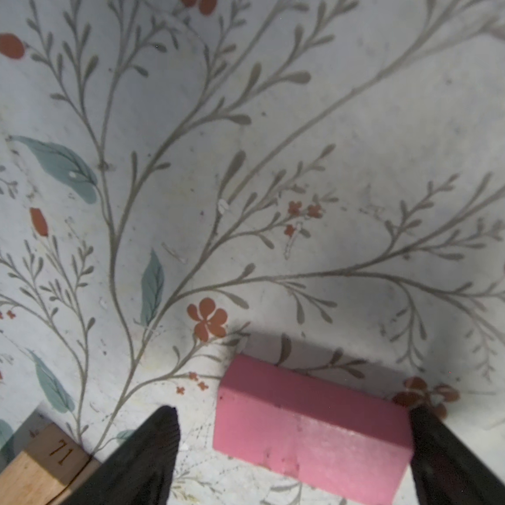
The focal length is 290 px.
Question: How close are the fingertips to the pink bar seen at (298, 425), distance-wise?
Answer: It's 0.7 centimetres.

